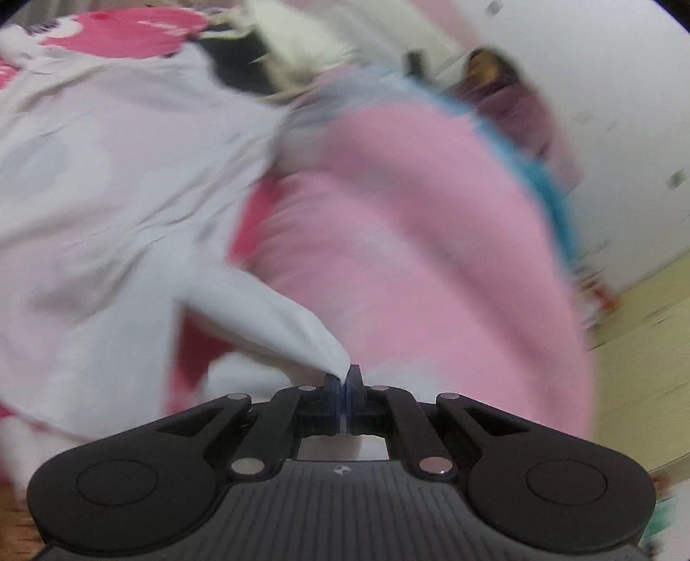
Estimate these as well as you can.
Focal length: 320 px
which is nearer, the spot at pixel x=419, y=531 or the spot at pixel x=99, y=126

the spot at pixel x=419, y=531

which is nearer, the spot at pixel x=533, y=155 or the spot at pixel x=155, y=102

the spot at pixel x=155, y=102

which is nearer, the spot at pixel x=190, y=45 or the spot at pixel x=350, y=181

the spot at pixel x=350, y=181

